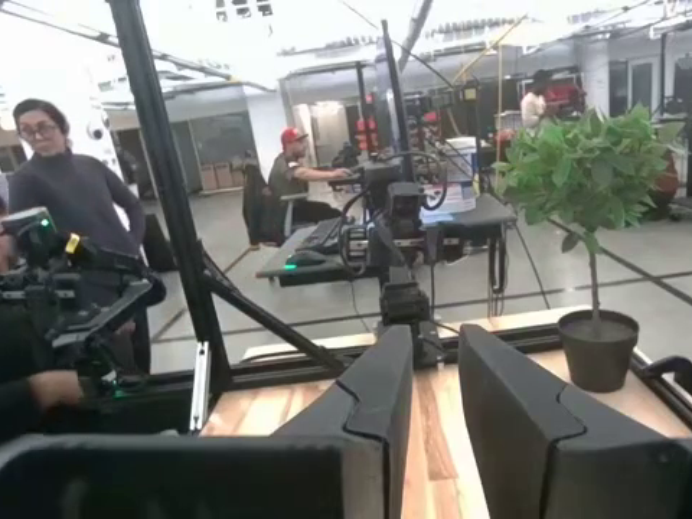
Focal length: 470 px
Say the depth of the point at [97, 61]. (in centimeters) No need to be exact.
around 385 centimeters
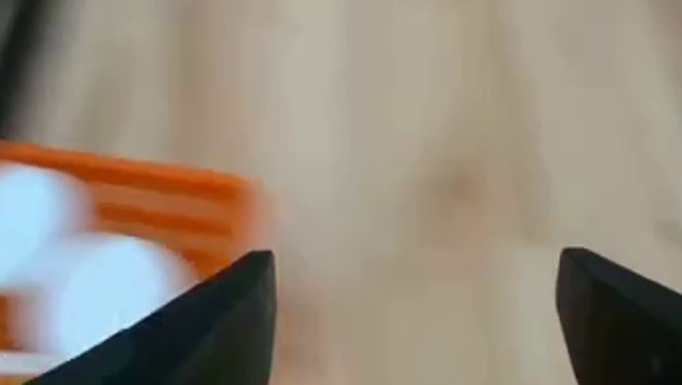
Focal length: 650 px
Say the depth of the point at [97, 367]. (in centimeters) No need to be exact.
around 7 centimeters
